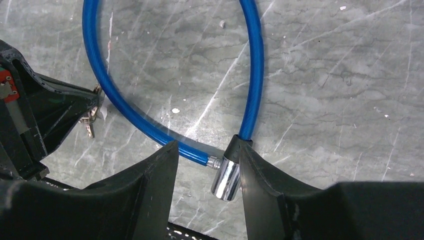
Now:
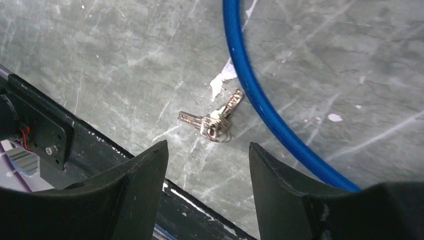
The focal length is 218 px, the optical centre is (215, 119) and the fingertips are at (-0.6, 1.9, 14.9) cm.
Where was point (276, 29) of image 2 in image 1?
[125, 66]
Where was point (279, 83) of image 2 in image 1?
[138, 98]
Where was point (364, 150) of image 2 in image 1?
[199, 126]
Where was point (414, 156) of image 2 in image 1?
[225, 121]
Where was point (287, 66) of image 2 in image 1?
[138, 86]
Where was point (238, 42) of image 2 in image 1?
[105, 78]
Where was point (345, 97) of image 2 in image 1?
[176, 96]
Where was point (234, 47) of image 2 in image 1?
[103, 83]
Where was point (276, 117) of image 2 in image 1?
[143, 122]
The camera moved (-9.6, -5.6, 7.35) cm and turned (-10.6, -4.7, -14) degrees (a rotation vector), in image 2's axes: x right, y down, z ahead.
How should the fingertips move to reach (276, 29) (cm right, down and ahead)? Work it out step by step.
Match in image 1: (125, 66)
Lens distortion: small
Without the rotation = (125, 66) rotated by (10.6, 4.7, 14) degrees = (160, 4)
Parallax in x = 160 - 276 = -116 px
Pixels from centre = 160 - 215 = -55 px
Depth = (focal length * move right - pixels from centre * move ahead) / parallax = (218 * (-9.6) - (-55) * 7.35) / (-116) = (-2092.8 - (-404.25)) / (-116) = -1688.55 / (-116) = 14.6 cm
Right of the camera = (x - centre x) * depth / focal length = (276 - 215) * 14.6 / 218 = 4.1 cm
Down from the camera = (y - centre y) * depth / focal length = (29 - 119) * 14.6 / 218 = -6.0 cm
Offset = (right, down, depth) - fingertips = (4.1, -6.0, 14.6) - (-0.6, 1.9, 14.9) = (4.7, -7.9, -0.3) cm
Would closing now pinch that exact spot? no
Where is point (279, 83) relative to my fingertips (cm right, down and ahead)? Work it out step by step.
Match in image 1: (138, 98)
Lens distortion: small
Without the rotation = (138, 98) rotated by (10.6, 4.7, 14) degrees = (167, 41)
Parallax in x = 167 - 279 = -112 px
Pixels from centre = 167 - 215 = -48 px
Depth = (focal length * move right - pixels from centre * move ahead) / parallax = (218 * (-9.6) - (-48) * 7.35) / (-112) = (-2092.8 - (-352.8)) / (-112) = -1740 / (-112) = 15.5 cm
Right of the camera = (x - centre x) * depth / focal length = (279 - 215) * 15.5 / 218 = 4.6 cm
Down from the camera = (y - centre y) * depth / focal length = (83 - 119) * 15.5 / 218 = -2.6 cm
Offset = (right, down, depth) - fingertips = (4.6, -2.6, 15.5) - (-0.6, 1.9, 14.9) = (5.2, -4.5, 0.6) cm
Would closing now pinch that exact spot? no
